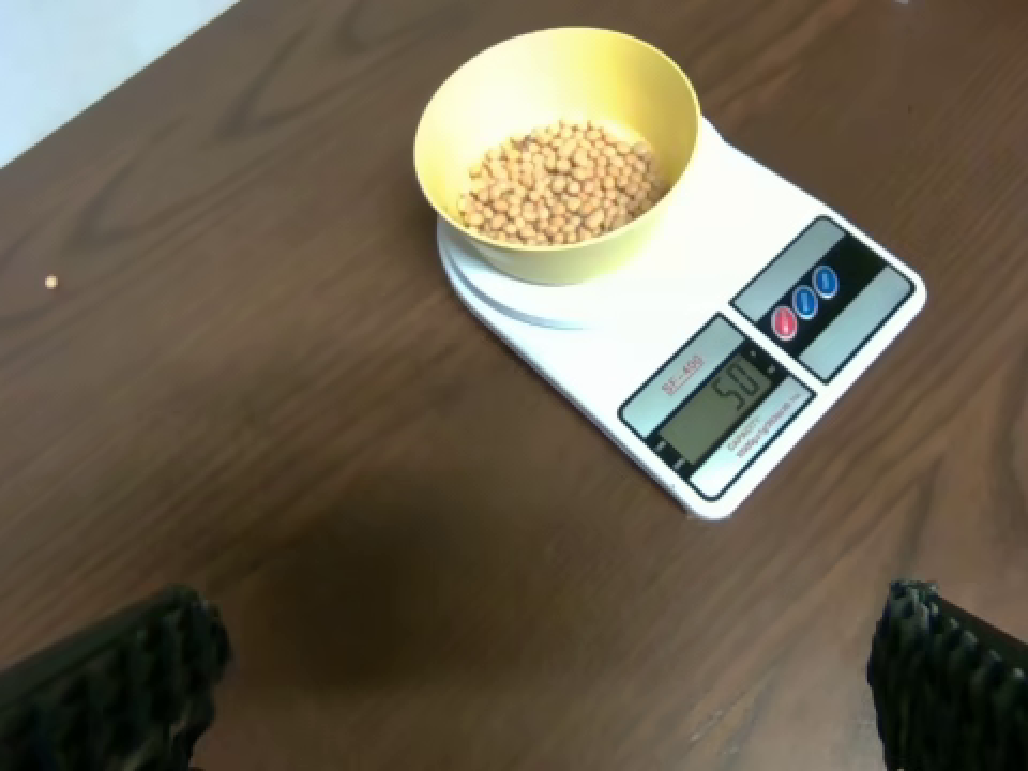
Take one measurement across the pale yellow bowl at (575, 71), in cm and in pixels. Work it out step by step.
Actual span ≈ 11.1 cm
Opposite edges: (446, 81), (664, 209)
Apparent span = √((664 − 446)² + (209 − 81)²) = 253 px
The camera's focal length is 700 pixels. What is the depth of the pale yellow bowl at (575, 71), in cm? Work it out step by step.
Depth = focal length × actual span / apparent span = 700 × 11.1 / 253 = 30.7 cm
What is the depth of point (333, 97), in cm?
43.3
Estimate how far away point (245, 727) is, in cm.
27.5
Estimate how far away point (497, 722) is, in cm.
26.6
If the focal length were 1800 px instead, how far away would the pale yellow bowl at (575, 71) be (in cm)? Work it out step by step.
Depth = focal length × actual span / apparent span = 1800 × 11.1 / 253 = 79.0 cm
